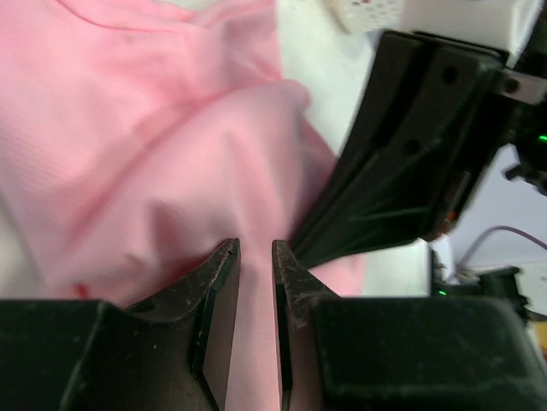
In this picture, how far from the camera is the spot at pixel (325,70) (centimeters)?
around 35.8 cm
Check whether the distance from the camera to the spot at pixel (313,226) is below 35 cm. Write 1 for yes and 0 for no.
1
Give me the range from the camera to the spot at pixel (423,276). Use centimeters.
around 55.2 cm
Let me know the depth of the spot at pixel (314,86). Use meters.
around 0.323 m
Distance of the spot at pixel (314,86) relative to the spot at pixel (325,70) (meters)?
around 0.050 m
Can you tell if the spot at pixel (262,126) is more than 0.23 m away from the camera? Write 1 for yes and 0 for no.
0
